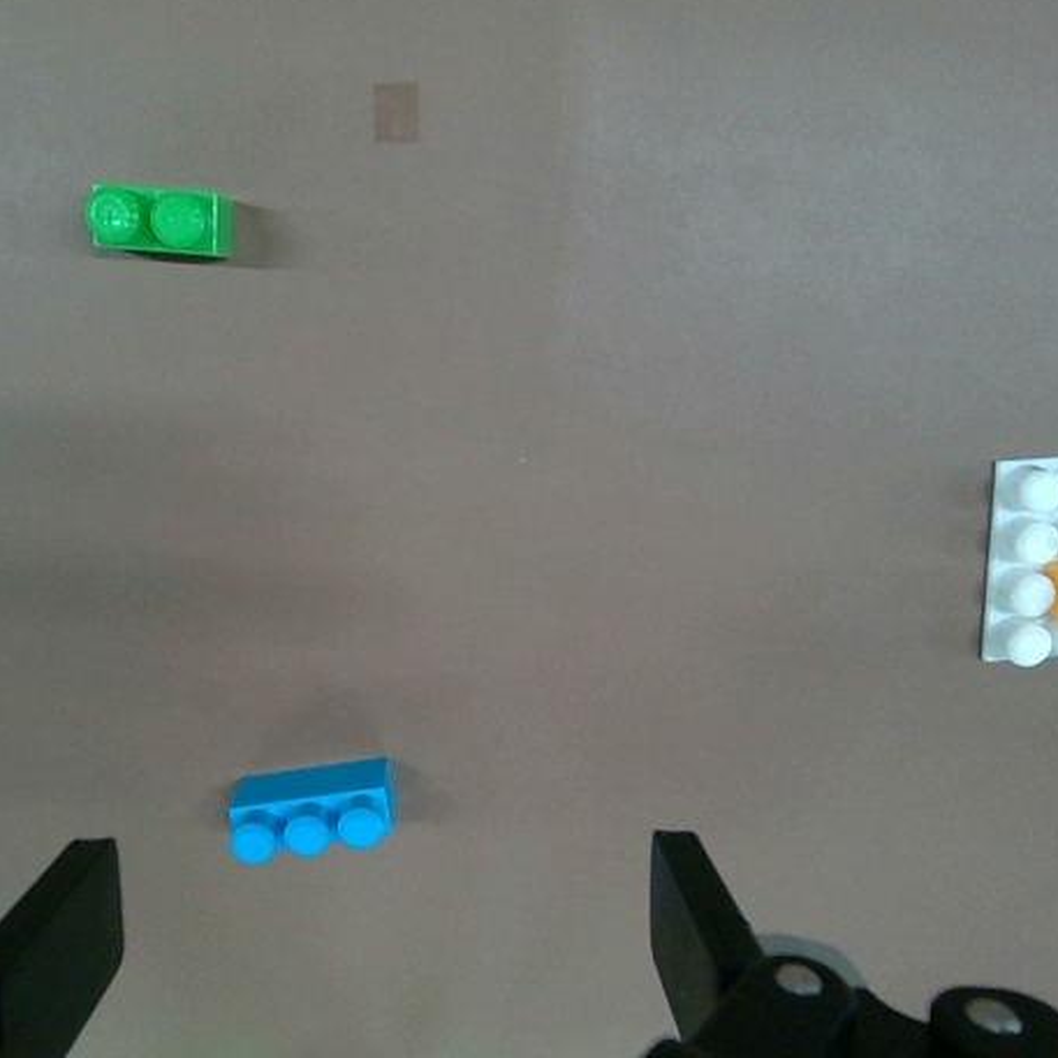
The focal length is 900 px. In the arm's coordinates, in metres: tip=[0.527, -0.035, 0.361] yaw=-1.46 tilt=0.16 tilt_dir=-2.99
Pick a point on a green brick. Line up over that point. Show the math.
Green brick: at (133, 218)
Where the gripper would land: (424, 464)
Gap right in the picture ≈ -0.140 m
Gap up in the picture ≈ 0.137 m
Picture right, in the arm's axes = (cos(yaw), sin(yaw)) = (cos(-1.46), sin(-1.46)) = (0.111, -0.994)
Picture up, in the arm's axes = (-sin(yaw), cos(yaw)) = (0.994, 0.111)
Move = gap right · picture right + gap up · picture up = -0.140 · (0.111, -0.994) + 0.137 · (0.994, 0.111) = (0.121, 0.154) m
New position = tip + move = (0.527, -0.035) + (0.121, 0.154) = (0.648, 0.119) m
Distance to move = √(0.121² + 0.154²) = 0.196 m
Lined up to begin with (within 0.02 m)? 0.196 ≥ 0.02, so no
